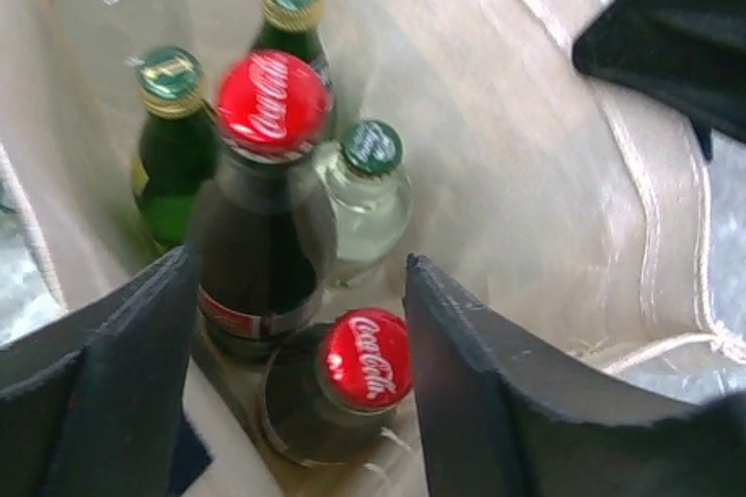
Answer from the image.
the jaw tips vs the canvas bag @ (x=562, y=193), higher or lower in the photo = Lower.
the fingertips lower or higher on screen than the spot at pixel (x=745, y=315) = Higher.
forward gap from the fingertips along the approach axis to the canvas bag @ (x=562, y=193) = 7.7 centimetres.
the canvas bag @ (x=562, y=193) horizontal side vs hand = Right.
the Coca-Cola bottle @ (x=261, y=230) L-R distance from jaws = 1.5 centimetres left.
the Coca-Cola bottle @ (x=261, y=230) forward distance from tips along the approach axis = 3.5 centimetres.
